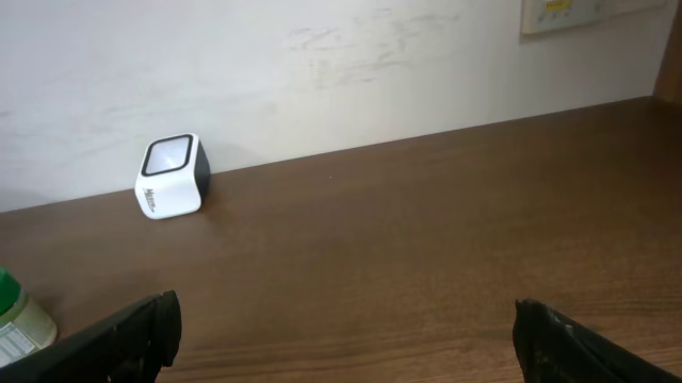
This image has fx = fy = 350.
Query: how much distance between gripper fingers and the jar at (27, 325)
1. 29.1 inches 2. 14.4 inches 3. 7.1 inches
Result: 2
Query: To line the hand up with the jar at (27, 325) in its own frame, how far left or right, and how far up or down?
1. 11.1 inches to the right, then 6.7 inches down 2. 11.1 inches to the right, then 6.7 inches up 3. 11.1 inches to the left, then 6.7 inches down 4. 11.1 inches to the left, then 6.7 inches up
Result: 3
